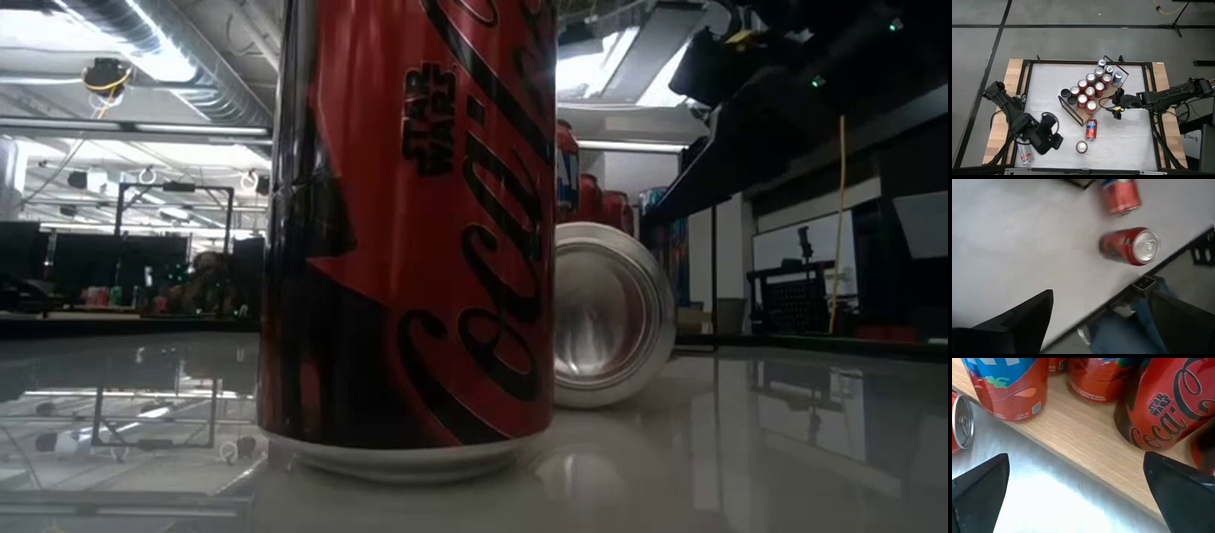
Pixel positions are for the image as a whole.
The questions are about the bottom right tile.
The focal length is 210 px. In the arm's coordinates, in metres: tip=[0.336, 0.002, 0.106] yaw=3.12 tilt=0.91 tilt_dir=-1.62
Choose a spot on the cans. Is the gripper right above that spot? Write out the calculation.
Cans: pixel (1008, 369)
Going straight down, the gripper lands at: (1061, 509)
Error right in the picture ≈ -0.041 m
Error up in the picture ≈ 0.061 m
Picture right, in the arm's axes = (cos(yaw), sin(yaw)) = (cos(3.12), sin(3.12)) = (-1.000, 0.022)
Picture up, in the arm's axes = (-sin(yaw), cos(yaw)) = (-0.022, -1.000)
Move = error right × picture right + error up × picture up = -0.041 × (-1.000, 0.022) + 0.061 × (-0.022, -1.000) = (0.040, -0.062) m
Target = tip + move = (0.336, 0.002) + (0.040, -0.062) = (0.376, -0.060) m
Distance to move = √(0.040² + (-0.062)²) = 0.074 m
Lined up (within 0.02 m)? 0.074 ≥ 0.02, so no
